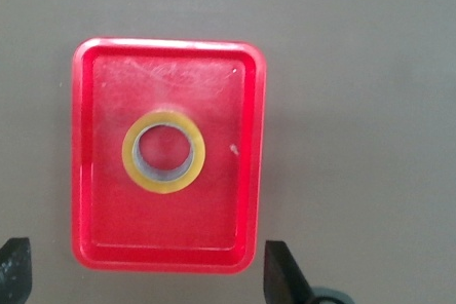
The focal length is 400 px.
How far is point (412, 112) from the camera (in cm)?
57.8
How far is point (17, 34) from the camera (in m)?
0.569
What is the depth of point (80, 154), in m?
0.559
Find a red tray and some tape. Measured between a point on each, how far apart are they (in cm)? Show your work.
Red tray: at (197, 229), depth ≈ 59.5 cm
Tape: at (156, 180), depth ≈ 54.4 cm
Difference across the image ≈ 10.2 cm
Depth difference = 59.5 − 54.4 = 5.1 cm
Straight-line distance = √(difference across the image² + depth difference²) = √(10.2² + 5.1²) = 11.4 cm
